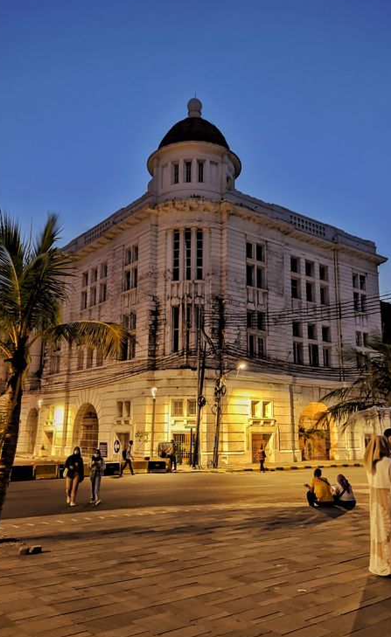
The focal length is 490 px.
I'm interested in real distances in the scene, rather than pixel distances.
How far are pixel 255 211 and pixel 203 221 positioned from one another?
172 inches

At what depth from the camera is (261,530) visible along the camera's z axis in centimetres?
954

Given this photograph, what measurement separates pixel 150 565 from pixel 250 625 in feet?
8.32

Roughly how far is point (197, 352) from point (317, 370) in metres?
12.4

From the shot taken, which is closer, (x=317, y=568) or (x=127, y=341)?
(x=317, y=568)

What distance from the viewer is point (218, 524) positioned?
1028 cm

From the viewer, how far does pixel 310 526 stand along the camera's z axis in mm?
10121

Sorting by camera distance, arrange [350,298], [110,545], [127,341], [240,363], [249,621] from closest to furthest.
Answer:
1. [249,621]
2. [110,545]
3. [127,341]
4. [240,363]
5. [350,298]

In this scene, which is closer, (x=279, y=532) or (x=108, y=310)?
(x=279, y=532)

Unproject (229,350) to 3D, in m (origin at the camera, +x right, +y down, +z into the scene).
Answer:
(2.31, 2.19, 33.36)

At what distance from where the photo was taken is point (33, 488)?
62.0 ft

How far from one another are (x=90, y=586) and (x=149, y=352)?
2785cm

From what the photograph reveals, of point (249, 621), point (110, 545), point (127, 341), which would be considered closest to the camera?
point (249, 621)

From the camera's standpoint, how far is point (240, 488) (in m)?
18.6

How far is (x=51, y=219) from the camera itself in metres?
9.85

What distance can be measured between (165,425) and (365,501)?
1883cm

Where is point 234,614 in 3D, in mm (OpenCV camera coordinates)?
(394, 2964, 4895)

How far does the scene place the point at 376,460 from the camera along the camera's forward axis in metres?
6.82

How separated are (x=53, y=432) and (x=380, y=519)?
129ft

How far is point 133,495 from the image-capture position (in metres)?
16.3

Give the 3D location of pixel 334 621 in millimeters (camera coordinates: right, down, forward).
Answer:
(1338, 2919, 4709)

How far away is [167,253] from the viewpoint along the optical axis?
115ft

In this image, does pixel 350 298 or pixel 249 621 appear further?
pixel 350 298
